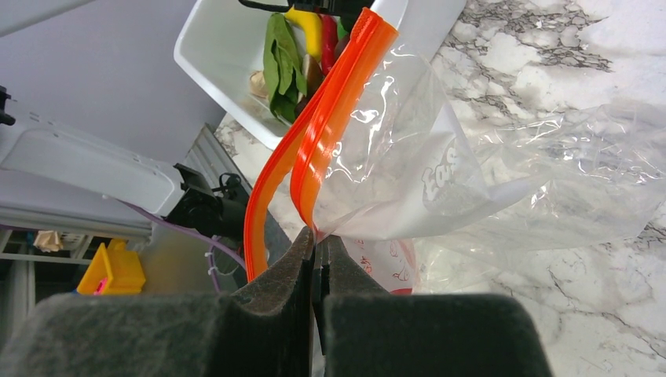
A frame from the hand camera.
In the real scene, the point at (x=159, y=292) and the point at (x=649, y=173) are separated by 80 cm, point to point.
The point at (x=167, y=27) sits 61 cm from the camera.
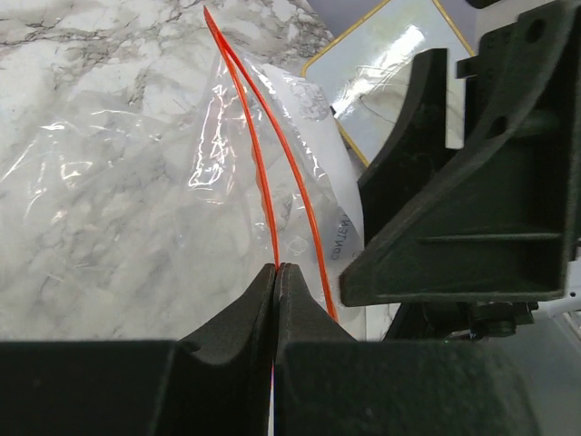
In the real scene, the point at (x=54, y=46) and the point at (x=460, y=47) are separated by 49 cm, point to point.
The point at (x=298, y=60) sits 59 cm from the camera.
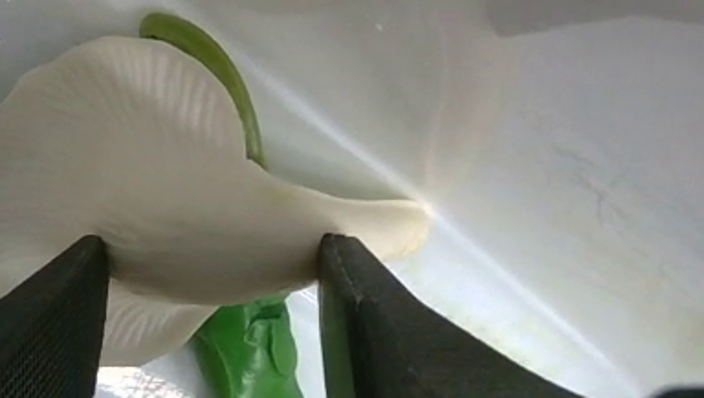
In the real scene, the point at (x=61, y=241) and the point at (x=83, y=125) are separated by 2 cm, point to point.
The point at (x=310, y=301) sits 19 cm from the camera.
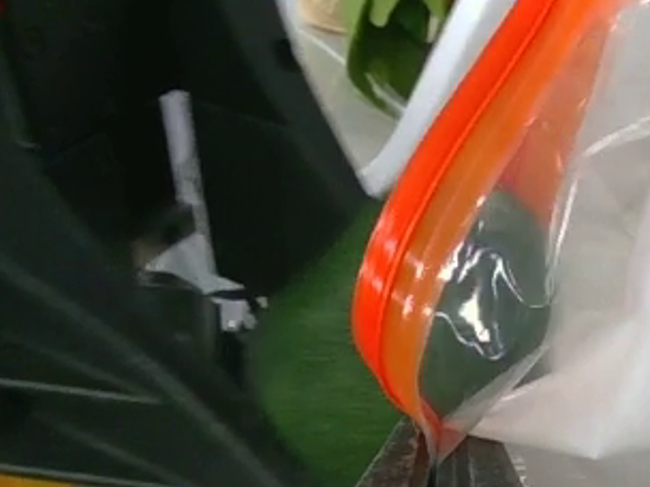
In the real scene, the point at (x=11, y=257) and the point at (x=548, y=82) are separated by 10 cm, point to point.
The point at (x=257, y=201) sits 23 cm from the camera.
